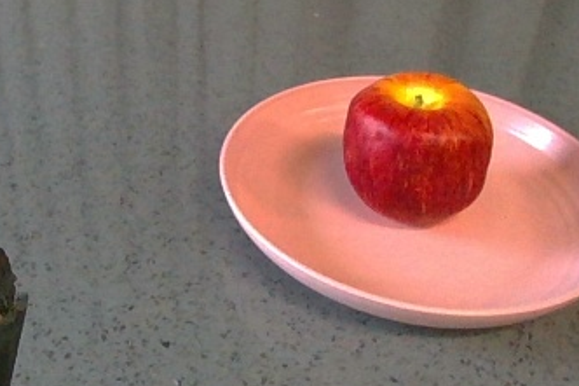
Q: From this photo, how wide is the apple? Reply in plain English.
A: It's about 67 mm across.
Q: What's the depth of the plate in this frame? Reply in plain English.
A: The camera is 326 mm from the plate.
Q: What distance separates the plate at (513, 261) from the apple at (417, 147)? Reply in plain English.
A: About 75 mm, straight-line.
